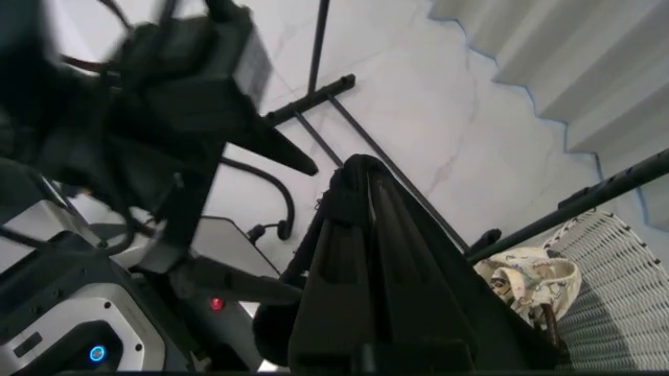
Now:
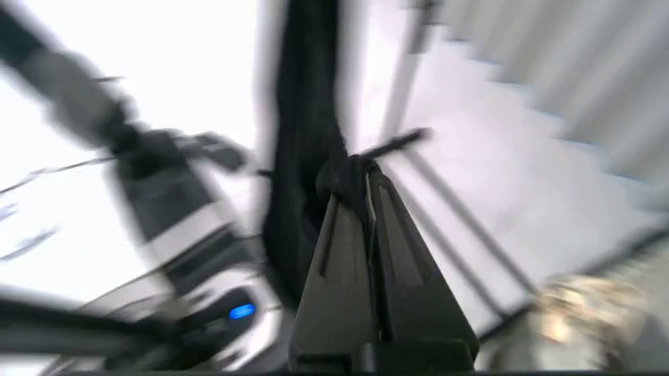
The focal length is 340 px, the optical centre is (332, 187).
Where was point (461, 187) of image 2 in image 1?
[392, 142]
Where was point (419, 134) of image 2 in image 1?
[346, 82]
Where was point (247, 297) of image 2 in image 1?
[100, 334]
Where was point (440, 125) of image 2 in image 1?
[368, 71]
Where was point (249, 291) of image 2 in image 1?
[103, 326]
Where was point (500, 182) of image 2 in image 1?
[431, 134]
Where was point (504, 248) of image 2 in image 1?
[436, 204]
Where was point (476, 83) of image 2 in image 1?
[405, 23]
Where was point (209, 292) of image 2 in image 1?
[41, 335]
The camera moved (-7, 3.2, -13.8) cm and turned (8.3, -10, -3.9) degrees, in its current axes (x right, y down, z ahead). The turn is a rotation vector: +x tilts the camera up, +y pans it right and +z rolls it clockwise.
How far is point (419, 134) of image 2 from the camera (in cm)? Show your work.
In image 1: (346, 82)
Lens distortion: small
Without the rotation = (346, 82) rotated by (-8.3, 10, 3.9) degrees = (411, 135)
Disparity in x = 411 − 419 = -8 px, too small to triangulate
Estimated depth ≈ 136.7 cm
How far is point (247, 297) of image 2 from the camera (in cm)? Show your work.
In image 1: (100, 334)
Lens distortion: small
Without the rotation = (100, 334) rotated by (-8.3, 10, 3.9) degrees = (156, 364)
Disparity in x = 156 − 247 = -91 px
Pixels from centre = 156 − 332 = -176 px
Depth = (focal length × move right − pixels from centre × move ahead) ÷ disparity = (340 × (-7) − (-176) × (-13.8)) ÷ (-91) = (-2380 − 2428.8) ÷ (-91) = -4808.8 ÷ (-91) = 52.8 cm
